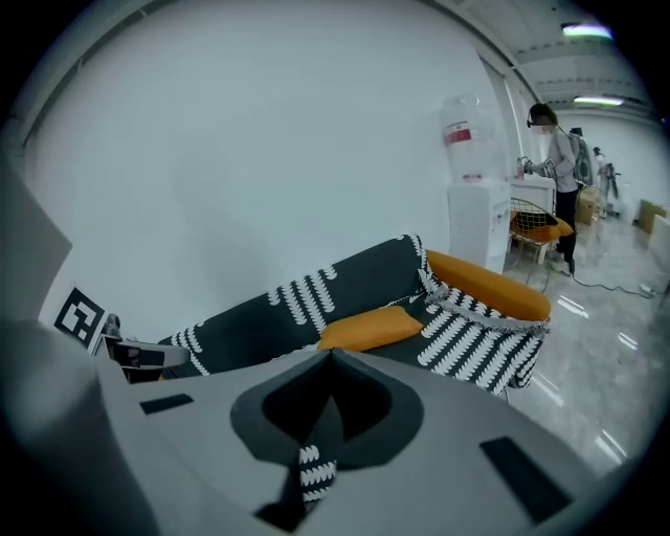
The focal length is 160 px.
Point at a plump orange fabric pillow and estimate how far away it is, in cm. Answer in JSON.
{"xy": [382, 327], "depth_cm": 49.6}
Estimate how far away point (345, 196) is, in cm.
62.3
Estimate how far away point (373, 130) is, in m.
0.547
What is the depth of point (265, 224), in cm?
56.9
